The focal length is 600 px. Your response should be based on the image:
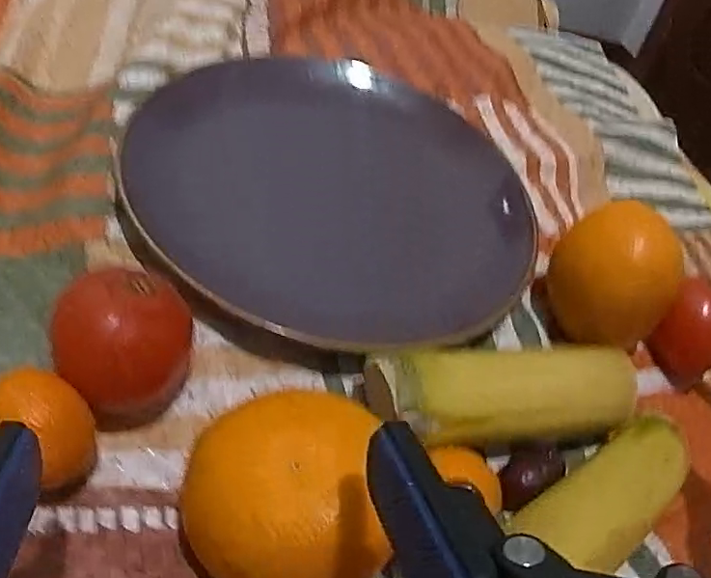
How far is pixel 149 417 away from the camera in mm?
180

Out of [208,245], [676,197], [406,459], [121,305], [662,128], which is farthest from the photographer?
[662,128]

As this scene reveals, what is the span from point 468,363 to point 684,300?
14.2 centimetres

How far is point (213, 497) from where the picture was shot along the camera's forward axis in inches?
5.44

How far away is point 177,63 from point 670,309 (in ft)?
0.913

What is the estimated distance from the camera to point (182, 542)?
0.156 meters

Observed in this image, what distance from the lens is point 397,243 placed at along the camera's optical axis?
0.258 meters

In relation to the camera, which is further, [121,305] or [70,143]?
[70,143]

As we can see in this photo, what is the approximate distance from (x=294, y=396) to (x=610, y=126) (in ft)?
1.081

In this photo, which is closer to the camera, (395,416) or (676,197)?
(395,416)

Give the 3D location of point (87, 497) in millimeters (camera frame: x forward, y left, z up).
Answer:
(156, 77, -64)

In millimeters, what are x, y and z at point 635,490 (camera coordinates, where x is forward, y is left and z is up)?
(169, -94, -63)

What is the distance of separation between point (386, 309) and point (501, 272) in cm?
5.8

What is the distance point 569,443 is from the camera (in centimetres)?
21.6

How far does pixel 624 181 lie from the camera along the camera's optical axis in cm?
36.5

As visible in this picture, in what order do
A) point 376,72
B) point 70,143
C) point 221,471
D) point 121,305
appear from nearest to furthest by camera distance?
point 221,471
point 121,305
point 70,143
point 376,72

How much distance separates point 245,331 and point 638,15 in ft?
7.819

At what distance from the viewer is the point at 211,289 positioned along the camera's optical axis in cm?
19.8

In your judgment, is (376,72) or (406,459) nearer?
(406,459)

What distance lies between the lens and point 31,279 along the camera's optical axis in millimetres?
201

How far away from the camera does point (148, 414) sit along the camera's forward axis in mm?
180

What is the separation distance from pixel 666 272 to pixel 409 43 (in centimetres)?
23.7

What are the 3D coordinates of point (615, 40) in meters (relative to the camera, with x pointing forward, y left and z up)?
(2.070, -1.093, 0.954)
